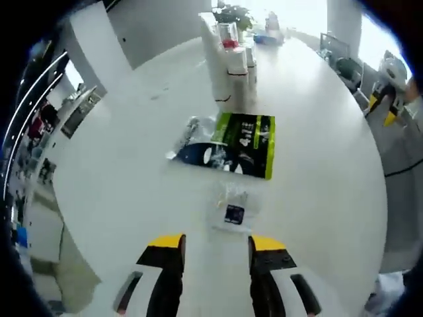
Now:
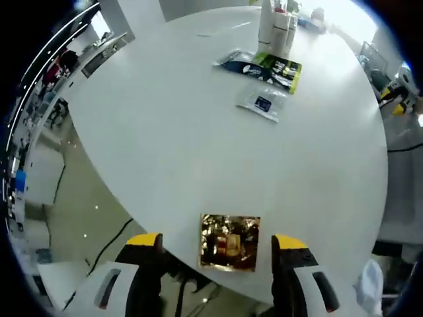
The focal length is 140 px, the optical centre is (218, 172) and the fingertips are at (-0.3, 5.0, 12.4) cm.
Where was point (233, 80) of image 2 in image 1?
[196, 179]
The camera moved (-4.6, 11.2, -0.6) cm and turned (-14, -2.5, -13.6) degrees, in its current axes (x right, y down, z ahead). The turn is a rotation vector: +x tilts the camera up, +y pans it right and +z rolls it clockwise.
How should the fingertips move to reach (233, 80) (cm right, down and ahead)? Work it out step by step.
Match in image 1: (196, 179)
Lens distortion: too large to triangulate
Estimated depth ≈ 19.3 cm
Right of the camera ≈ 2.6 cm
Down from the camera ≈ -15.0 cm
From the fingertips = (right, down, depth) − fingertips = (2.6, -15.0, 19.3) − (-0.3, 5.0, 12.4) = (2.9, -20.0, 6.9) cm
Between the fingers? no
